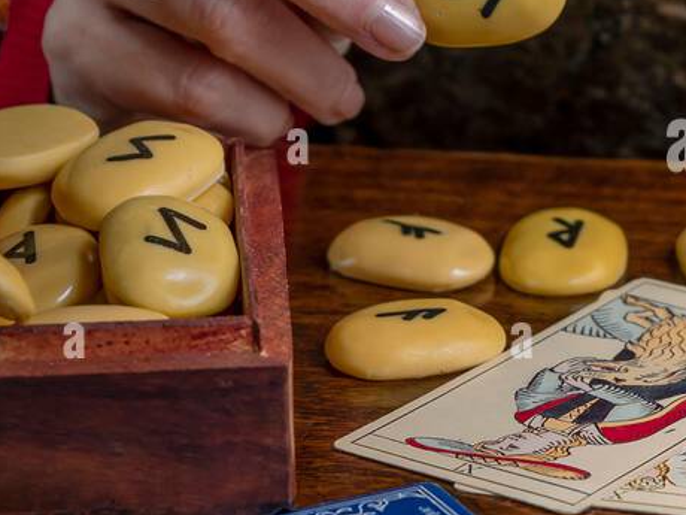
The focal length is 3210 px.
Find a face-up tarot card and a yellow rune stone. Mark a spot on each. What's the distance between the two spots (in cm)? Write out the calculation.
Face-up tarot card: pixel (577, 399), depth ≈ 69.7 cm
Yellow rune stone: pixel (413, 339), depth ≈ 70.8 cm
Offset across the image ≈ 3.9 cm
Depth offset = 70.8 - 69.7 = 1.1 cm
Straight-line distance = sqrt(offset across the image^2 + depth offset^2) = sqrt(3.9^2 + 1.1^2) = 4.1 cm
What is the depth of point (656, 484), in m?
0.654
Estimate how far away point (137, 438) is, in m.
0.633
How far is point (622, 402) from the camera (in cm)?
69.4
